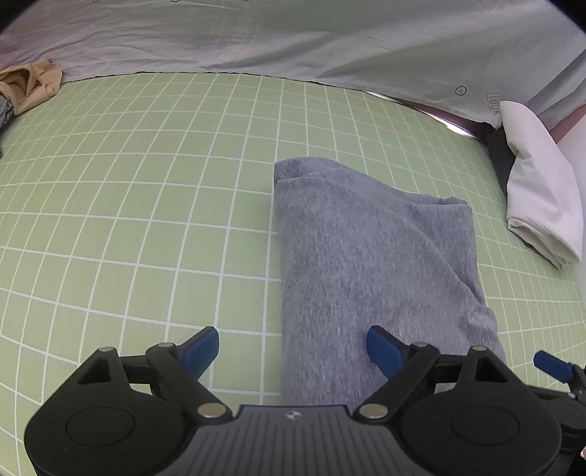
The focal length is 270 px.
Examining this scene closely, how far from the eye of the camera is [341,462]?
1.71 inches

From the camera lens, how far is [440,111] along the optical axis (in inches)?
18.16

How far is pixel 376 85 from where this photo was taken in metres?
0.433

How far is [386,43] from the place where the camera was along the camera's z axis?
34.6 cm

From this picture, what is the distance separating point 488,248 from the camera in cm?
32.6

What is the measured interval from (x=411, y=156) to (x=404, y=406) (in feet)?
1.338

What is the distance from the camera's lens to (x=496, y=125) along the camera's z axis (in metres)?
0.414

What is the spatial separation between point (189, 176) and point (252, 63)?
0.298m

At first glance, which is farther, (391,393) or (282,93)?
(282,93)

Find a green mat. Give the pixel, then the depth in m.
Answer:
(146, 182), 0.256 m

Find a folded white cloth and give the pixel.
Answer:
(541, 190)

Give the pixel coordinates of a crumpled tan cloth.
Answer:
(29, 85)

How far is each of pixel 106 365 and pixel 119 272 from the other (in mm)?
162

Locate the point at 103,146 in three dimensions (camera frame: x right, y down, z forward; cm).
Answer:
(-24.4, -15.6, 26.7)

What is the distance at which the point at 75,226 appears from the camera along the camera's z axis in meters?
0.217

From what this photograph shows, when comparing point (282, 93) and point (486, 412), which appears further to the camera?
point (282, 93)

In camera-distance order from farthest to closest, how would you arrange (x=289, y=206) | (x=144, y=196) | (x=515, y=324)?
1. (x=515, y=324)
2. (x=144, y=196)
3. (x=289, y=206)

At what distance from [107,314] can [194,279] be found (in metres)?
0.085

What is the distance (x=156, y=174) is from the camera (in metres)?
0.263

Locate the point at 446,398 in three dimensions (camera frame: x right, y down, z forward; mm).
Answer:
(41, 35, 59)
